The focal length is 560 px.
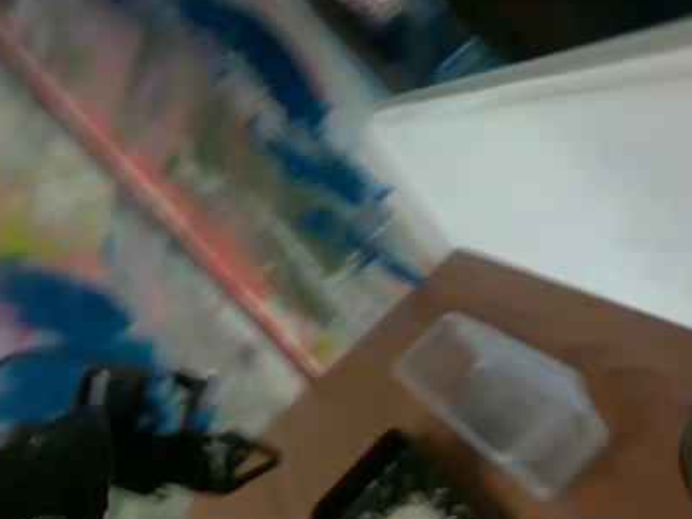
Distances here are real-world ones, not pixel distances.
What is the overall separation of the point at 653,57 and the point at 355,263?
0.85m

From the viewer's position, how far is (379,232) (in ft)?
4.05

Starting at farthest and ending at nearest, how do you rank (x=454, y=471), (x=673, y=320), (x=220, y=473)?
1. (x=454, y=471)
2. (x=673, y=320)
3. (x=220, y=473)

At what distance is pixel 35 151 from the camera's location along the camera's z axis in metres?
1.05

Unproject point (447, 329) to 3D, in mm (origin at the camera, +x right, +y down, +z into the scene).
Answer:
(162, 111, 884)

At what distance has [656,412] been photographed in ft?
2.03

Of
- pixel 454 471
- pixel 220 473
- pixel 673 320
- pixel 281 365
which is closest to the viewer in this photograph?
pixel 220 473

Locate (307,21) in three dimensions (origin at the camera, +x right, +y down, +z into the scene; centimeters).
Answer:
(-7.5, -47.1, 110.7)

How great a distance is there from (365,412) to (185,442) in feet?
1.46

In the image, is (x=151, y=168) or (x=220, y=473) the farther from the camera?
(x=151, y=168)

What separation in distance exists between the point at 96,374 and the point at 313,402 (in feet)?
2.10

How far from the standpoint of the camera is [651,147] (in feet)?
1.61

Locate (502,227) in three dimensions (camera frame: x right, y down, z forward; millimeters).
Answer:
(275, -56, 962)

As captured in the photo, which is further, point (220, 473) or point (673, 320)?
point (673, 320)

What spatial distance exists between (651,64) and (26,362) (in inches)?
44.86

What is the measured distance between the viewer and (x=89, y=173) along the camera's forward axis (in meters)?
1.08

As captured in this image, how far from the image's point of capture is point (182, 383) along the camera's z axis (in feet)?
2.22

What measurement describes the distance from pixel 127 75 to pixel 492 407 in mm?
863

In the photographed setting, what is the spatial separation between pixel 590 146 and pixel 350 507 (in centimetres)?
61.5

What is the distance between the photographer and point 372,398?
104.0cm

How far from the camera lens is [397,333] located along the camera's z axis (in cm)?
117.1

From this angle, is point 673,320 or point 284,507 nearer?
point 673,320

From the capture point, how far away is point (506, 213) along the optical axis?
35.40 inches
